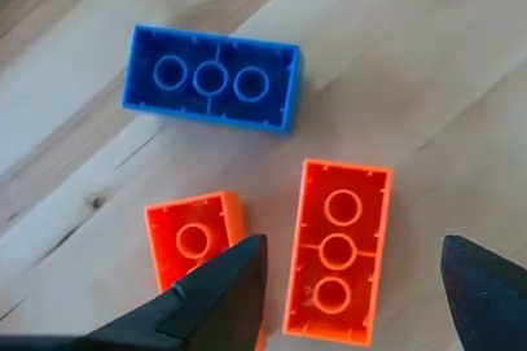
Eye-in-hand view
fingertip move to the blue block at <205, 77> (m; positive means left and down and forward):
(+0.055, -0.039, +0.065)
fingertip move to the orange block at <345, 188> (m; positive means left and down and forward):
(+0.003, -0.003, +0.043)
